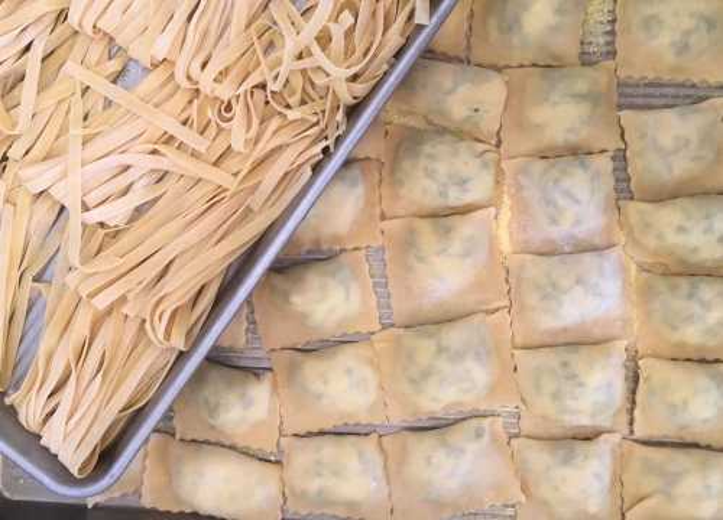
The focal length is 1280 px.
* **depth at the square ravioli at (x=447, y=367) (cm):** 58
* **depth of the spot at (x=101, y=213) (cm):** 52
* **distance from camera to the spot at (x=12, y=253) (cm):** 53
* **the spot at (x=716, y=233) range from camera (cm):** 57
